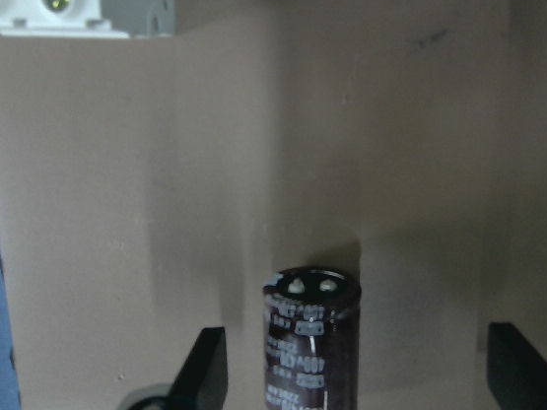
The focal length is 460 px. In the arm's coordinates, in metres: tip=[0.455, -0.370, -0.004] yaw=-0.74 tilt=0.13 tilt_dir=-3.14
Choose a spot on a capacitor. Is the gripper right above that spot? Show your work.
Capacitor: at (310, 341)
Where the gripper would land: (353, 338)
Gap right in the image ~ -0.011 m
Gap up in the image ~ 0.017 m
Image right, in the arm's axes = (cos(yaw), sin(yaw)) = (cos(-0.74), sin(-0.74)) = (0.738, -0.674)
Image up, in the arm's axes = (-sin(yaw), cos(yaw)) = (0.674, 0.738)
Move = gap right * image right + gap up * image up = -0.011 * (0.738, -0.674) + 0.017 * (0.674, 0.738) = (0.003, 0.020) m
Target = tip + move = (0.455, -0.370) + (0.003, 0.020) = (0.458, -0.350) m
Distance to move = sqrt(0.003**2 + 0.020**2) = 0.02022 m
Lined up (within 0.02 m)? 0.02022 >= 0.02, so no
